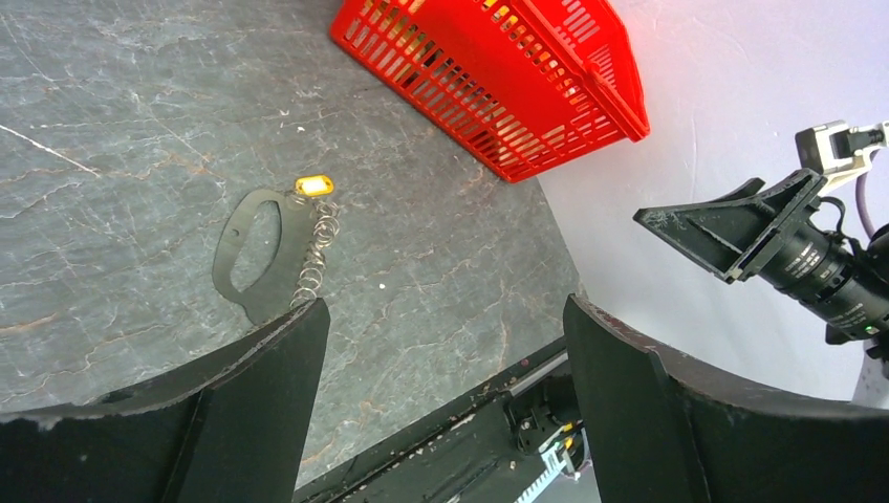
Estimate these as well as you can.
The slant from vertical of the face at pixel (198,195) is 90°.
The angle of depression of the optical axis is 40°.
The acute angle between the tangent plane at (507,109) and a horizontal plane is 82°.
